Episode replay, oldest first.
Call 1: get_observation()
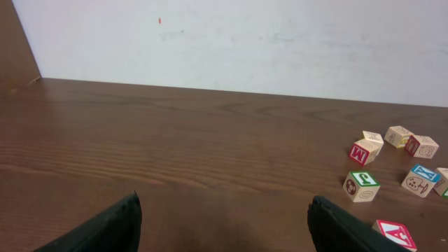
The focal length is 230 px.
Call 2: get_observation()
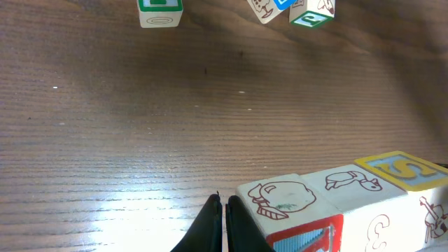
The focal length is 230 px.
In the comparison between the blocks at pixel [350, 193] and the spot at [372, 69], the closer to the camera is the blocks at pixel [350, 193].
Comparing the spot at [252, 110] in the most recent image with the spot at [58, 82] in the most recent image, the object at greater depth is the spot at [252, 110] in the most recent image.
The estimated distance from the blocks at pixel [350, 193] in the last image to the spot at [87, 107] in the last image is 17.8 cm.
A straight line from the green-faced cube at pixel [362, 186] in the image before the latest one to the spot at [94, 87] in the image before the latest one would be 62.7 cm long.
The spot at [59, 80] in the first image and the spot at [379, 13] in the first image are 81.4 cm apart.
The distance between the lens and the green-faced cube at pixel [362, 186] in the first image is 29.4 cm.
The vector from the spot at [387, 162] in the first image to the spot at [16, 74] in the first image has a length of 84.2 cm.
